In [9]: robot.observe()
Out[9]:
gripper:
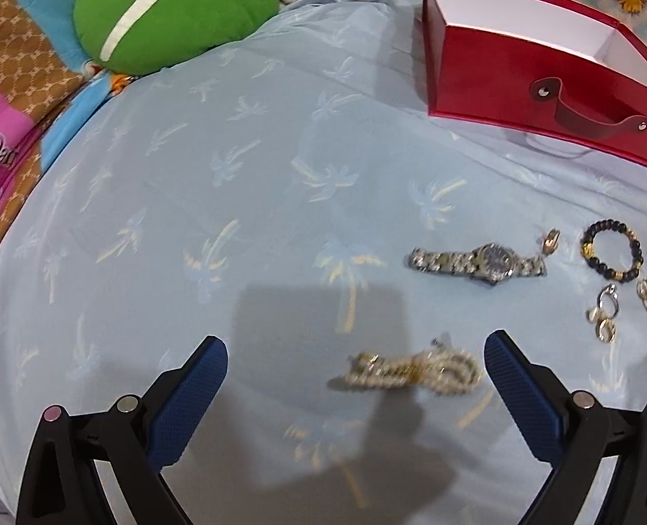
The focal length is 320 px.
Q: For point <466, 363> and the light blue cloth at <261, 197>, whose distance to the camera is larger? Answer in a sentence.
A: That would be the light blue cloth at <261, 197>.
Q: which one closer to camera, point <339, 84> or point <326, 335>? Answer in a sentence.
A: It's point <326, 335>.
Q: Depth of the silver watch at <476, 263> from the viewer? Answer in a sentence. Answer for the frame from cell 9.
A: It's 16 cm away.
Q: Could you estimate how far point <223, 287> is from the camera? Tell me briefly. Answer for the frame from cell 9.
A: Estimated at 18 cm.
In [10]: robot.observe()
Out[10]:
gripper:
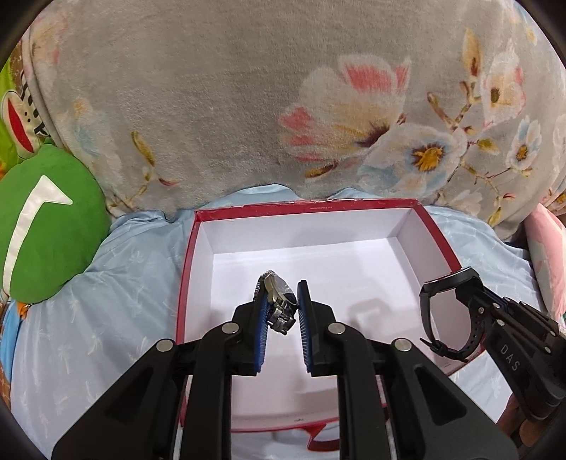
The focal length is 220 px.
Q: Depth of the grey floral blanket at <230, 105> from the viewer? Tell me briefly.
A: 25 cm from the camera.
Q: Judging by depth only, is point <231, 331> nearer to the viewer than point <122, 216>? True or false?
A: true
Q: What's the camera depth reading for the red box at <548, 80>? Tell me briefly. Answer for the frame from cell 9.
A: 18 cm, roughly.
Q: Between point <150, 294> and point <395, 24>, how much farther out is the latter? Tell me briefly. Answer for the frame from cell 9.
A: Approximately 15 cm.
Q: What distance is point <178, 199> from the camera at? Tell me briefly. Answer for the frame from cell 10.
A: Looks like 37 cm.
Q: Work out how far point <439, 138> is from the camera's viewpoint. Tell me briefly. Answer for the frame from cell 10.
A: Somewhere near 27 cm.
